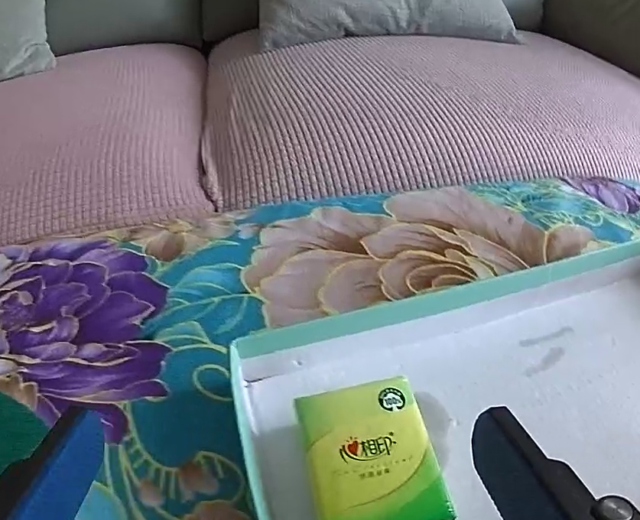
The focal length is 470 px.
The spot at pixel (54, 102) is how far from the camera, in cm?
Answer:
46.9 cm
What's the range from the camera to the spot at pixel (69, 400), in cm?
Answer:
19.4 cm
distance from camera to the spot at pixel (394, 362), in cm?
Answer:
21.3 cm
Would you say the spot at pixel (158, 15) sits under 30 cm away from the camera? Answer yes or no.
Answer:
no
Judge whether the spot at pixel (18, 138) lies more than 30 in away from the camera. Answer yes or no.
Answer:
no
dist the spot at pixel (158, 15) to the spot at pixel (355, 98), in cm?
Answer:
48.3 cm
